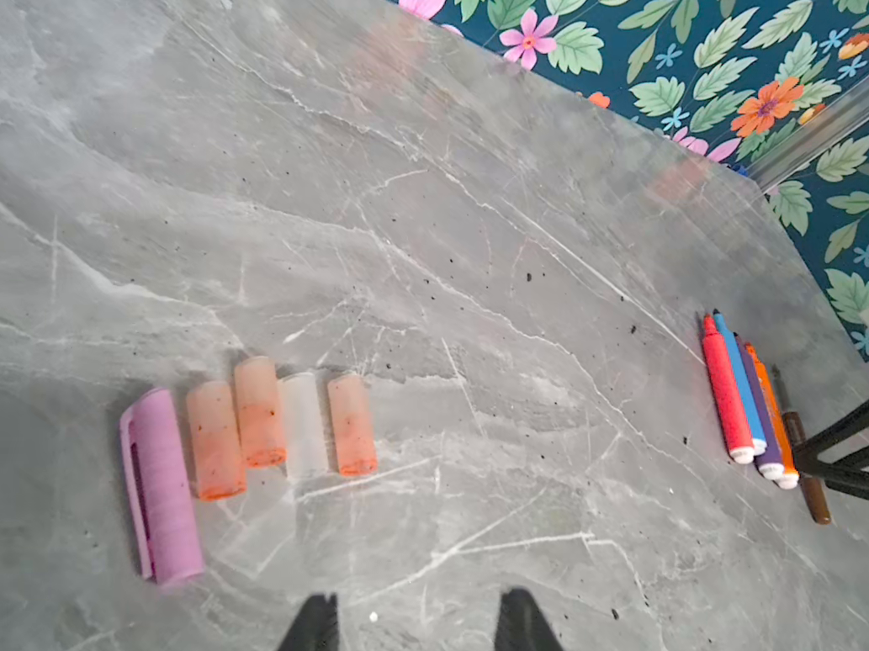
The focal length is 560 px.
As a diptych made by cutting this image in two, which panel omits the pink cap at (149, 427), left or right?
Right.
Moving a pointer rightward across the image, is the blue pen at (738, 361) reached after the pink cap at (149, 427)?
Yes.
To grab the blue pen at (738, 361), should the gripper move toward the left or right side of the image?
Right.
